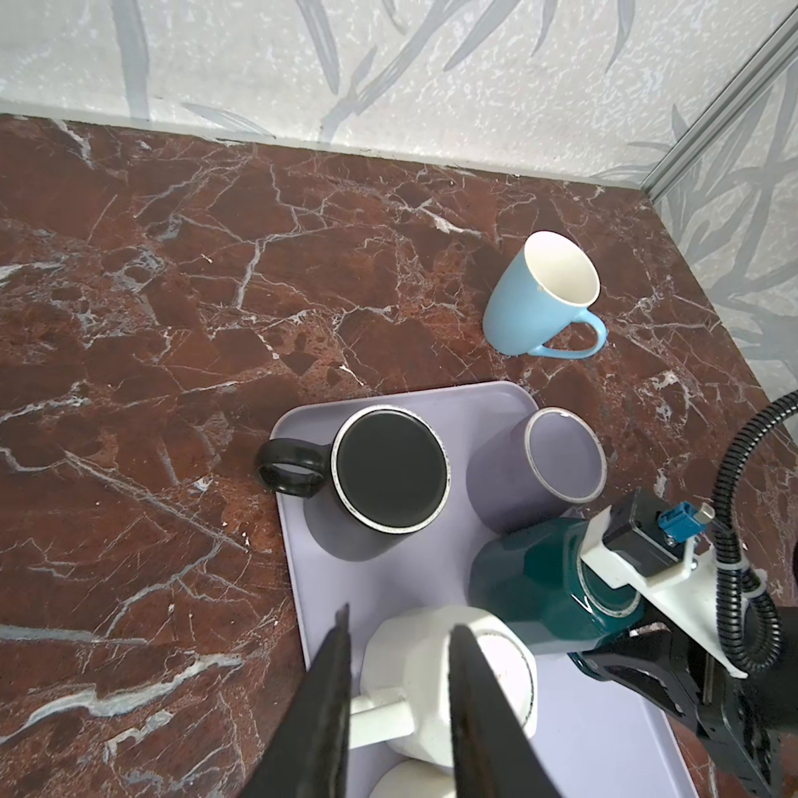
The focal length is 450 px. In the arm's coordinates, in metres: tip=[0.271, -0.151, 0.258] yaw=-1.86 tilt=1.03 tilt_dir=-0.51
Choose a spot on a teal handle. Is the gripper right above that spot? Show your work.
Teal handle: at (586, 317)
Where the gripper would land: (270, 667)
Offset right in the image ≈ 0.241 m
Offset up in the image ≈ 0.268 m
Image right, in the arm's axes = (cos(yaw), sin(yaw)) = (cos(-1.86), sin(-1.86)) = (-0.285, -0.958)
Image up, in the arm's axes = (-sin(yaw), cos(yaw)) = (0.958, -0.285)
Move = offset right × image right + offset up × image up = 0.241 × (-0.285, -0.958) + 0.268 × (0.958, -0.285) = (0.188, -0.307) m
Goal = tip + move = (0.271, -0.151) + (0.188, -0.307) = (0.459, -0.458) m
Length of the move = √(0.188² + (-0.307)²) = 0.360 m
Lined up (within 0.02 m)? 0.360 ≥ 0.02, so no
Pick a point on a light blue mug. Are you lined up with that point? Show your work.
Light blue mug: at (524, 294)
Where the gripper would land: (270, 667)
Offset right in the image ≈ 0.182 m
Offset up in the image ≈ 0.285 m
Image right, in the arm's axes = (cos(yaw), sin(yaw)) = (cos(-1.86), sin(-1.86)) = (-0.285, -0.958)
Image up, in the arm's axes = (-sin(yaw), cos(yaw)) = (0.958, -0.285)
Move = offset right × image right + offset up × image up = 0.182 × (-0.285, -0.958) + 0.285 × (0.958, -0.285) = (0.221, -0.256) m
Goal = tip + move = (0.271, -0.151) + (0.221, -0.256) = (0.492, -0.407) m
Length of the move = √(0.221² + (-0.256)²) = 0.338 m
Lined up (within 0.02 m)? 0.338 ≥ 0.02, so no
